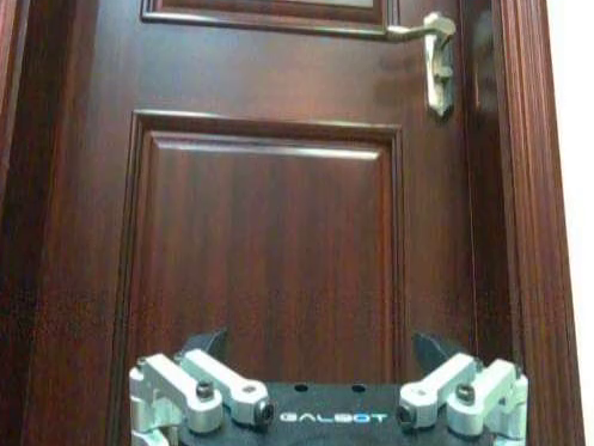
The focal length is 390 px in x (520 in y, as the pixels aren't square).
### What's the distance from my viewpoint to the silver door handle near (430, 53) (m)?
0.673 m.

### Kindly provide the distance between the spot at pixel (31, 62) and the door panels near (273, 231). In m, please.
0.391 m.

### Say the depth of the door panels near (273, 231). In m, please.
0.630 m.

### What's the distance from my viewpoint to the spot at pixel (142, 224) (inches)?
24.2 in.

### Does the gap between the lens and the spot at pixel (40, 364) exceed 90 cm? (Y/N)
N.

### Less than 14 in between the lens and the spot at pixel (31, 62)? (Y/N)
N.

